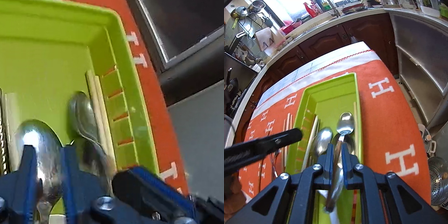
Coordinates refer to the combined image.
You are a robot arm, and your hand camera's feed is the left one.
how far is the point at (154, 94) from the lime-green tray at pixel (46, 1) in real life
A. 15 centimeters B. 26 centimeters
A.
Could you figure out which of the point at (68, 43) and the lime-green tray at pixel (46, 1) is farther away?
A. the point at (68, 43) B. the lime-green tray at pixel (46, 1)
A.
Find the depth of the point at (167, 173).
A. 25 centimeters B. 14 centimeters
A.
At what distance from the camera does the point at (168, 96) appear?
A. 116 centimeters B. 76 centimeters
B.
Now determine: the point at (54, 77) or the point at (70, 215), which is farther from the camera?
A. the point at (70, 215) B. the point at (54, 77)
B.
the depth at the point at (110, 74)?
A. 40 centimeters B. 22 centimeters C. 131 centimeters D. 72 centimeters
B.
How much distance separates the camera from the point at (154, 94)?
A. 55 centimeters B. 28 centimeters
B.
